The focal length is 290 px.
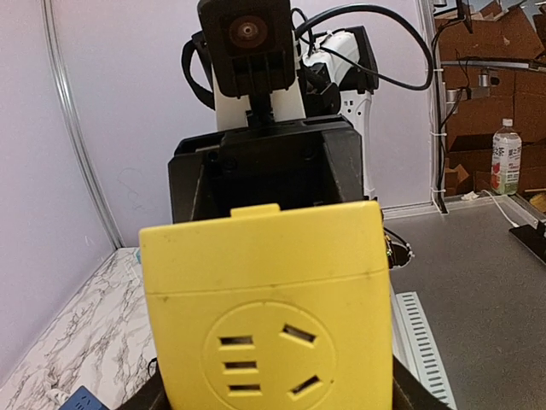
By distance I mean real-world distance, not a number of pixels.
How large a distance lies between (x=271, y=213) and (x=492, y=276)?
1.837 feet

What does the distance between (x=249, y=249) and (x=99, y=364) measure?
0.566 m

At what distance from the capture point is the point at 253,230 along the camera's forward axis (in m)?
0.061

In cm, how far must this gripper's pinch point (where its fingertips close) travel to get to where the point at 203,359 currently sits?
4.3

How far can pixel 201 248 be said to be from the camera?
0.203 feet

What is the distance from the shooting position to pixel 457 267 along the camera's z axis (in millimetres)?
483

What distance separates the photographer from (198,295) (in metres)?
0.060

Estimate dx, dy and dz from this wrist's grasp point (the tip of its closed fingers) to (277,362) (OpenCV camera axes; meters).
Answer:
(-0.001, -0.019, -0.035)

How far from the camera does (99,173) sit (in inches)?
31.66

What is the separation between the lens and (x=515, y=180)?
648mm

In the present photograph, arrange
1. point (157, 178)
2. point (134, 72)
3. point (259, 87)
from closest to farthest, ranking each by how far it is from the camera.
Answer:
point (259, 87), point (134, 72), point (157, 178)

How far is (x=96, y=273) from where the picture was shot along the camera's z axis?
2.406 feet

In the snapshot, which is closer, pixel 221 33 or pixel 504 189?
pixel 221 33

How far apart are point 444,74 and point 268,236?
2.475 ft

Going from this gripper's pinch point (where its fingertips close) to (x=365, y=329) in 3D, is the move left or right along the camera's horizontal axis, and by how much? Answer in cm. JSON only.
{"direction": "right", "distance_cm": 1.8}

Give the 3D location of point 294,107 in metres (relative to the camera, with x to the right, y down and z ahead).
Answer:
(0.010, -0.064, 0.172)

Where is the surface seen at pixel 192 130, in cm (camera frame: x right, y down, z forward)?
(-22.8, -21.2, 71.9)

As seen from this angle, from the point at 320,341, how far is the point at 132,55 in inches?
33.00

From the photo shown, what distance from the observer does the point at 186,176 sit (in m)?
0.125

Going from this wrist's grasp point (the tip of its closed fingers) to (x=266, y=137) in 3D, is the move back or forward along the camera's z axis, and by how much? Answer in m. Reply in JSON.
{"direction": "forward", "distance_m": 0.046}

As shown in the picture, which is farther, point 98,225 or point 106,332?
point 98,225

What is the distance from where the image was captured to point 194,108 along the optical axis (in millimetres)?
693

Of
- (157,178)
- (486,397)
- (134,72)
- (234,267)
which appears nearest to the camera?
(234,267)

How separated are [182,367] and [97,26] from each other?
927mm

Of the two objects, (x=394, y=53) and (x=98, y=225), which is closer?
(x=394, y=53)

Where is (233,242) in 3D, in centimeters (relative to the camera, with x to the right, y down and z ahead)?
(-1.0, 0.7, 6.2)

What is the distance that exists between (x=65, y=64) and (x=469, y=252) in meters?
1.207
